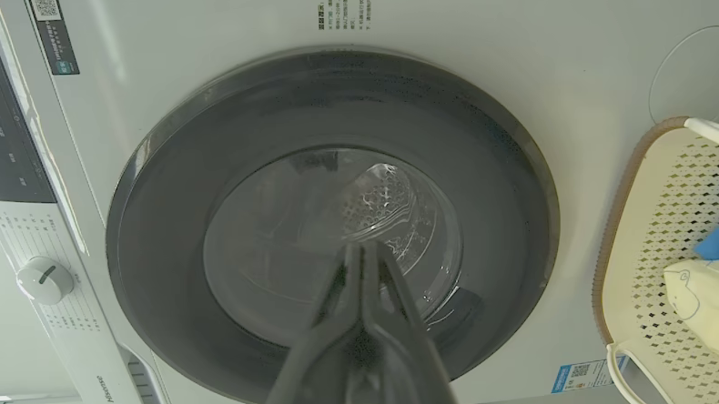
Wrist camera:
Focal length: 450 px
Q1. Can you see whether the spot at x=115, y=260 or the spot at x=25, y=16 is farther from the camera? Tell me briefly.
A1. Looks like the spot at x=115, y=260.

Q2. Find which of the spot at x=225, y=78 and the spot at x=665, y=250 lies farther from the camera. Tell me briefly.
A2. Looks like the spot at x=665, y=250.

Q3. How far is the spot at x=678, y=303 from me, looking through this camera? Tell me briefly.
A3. Looks like 0.508 meters.

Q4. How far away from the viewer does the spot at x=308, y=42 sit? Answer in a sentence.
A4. The spot at x=308, y=42 sits about 0.389 meters away.

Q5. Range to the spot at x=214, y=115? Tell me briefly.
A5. Roughly 0.388 meters from the viewpoint.

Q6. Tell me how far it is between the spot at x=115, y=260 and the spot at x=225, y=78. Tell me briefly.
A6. Somewhere around 0.221 meters.

